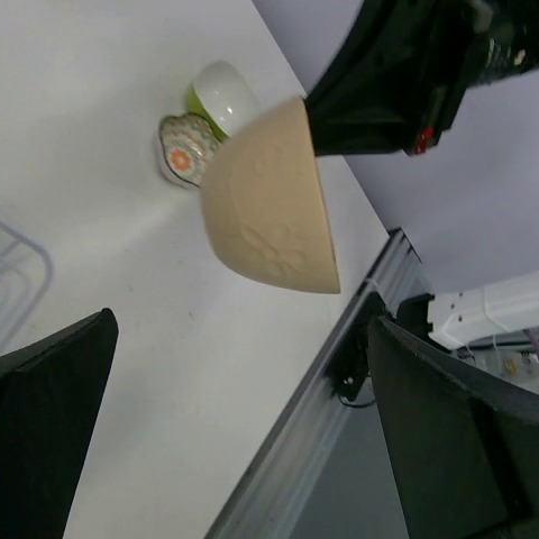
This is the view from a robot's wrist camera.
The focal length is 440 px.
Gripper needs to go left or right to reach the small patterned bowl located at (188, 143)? Left.
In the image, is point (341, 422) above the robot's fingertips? No.
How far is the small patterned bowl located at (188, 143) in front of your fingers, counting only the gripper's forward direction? 393 mm.
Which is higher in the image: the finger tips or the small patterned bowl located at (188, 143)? The small patterned bowl located at (188, 143).
